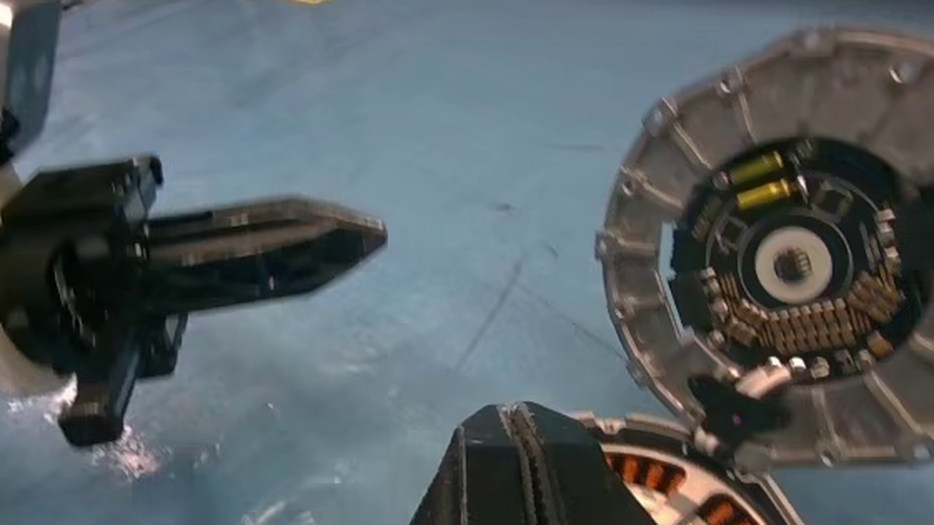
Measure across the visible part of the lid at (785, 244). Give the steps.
Actual size ≈ 9.0 cm
Edge pixels: (785, 39), (785, 464)
Size in pixels = 464 - 39 = 425 px
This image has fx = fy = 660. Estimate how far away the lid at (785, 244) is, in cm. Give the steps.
Distance = focal length * actual size / size in pixels = 660 * 9.0 / 425 = 14.0 cm
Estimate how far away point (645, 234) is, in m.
0.162
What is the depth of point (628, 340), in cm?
17.2
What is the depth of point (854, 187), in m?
0.129
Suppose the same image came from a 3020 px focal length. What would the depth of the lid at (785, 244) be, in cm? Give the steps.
Distance = focal length * actual size / size in pixels = 3020 * 9.0 / 425 = 64.0 cm
